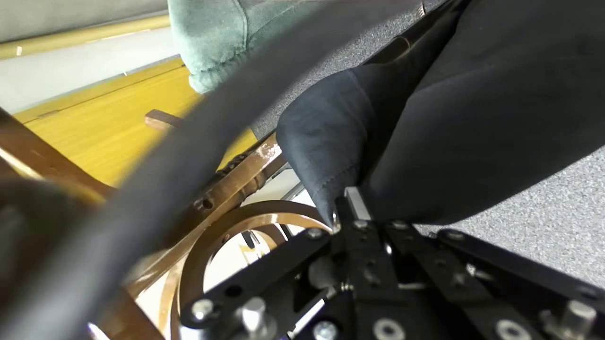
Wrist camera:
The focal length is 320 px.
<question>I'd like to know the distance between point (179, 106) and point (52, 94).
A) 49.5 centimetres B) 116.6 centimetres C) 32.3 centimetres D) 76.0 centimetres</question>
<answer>D</answer>
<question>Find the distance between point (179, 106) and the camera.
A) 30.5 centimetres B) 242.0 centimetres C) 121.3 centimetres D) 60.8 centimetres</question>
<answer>B</answer>
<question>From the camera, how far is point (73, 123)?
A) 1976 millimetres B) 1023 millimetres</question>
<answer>A</answer>
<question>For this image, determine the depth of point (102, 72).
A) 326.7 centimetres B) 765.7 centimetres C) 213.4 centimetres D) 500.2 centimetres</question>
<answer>C</answer>
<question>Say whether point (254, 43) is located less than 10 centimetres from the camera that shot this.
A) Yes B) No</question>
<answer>B</answer>
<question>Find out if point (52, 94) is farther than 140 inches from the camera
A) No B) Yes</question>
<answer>A</answer>
